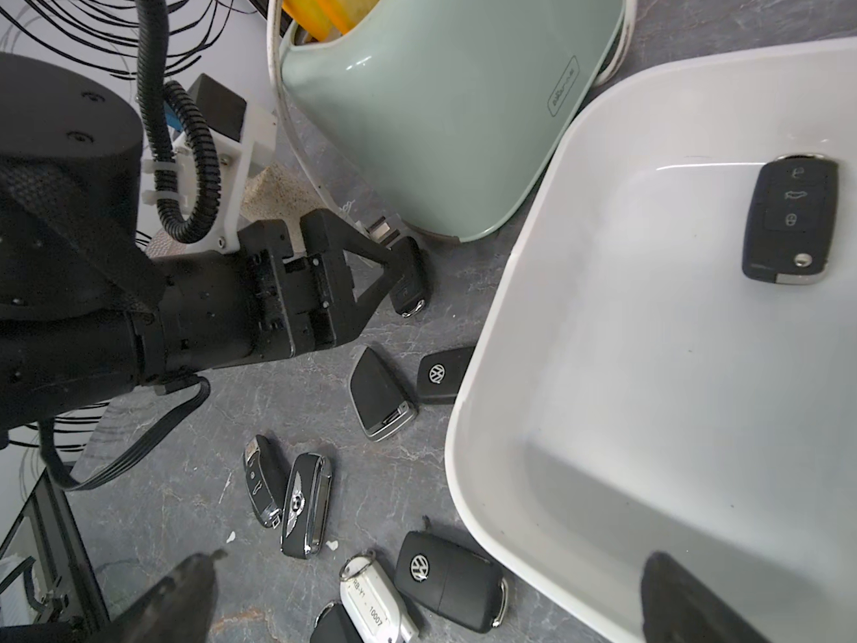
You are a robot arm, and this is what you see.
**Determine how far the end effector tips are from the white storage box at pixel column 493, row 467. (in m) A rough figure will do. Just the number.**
0.15

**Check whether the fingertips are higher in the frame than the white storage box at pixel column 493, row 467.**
no

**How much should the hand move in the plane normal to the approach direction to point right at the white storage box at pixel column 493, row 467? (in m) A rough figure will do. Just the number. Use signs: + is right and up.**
0.03, -0.09

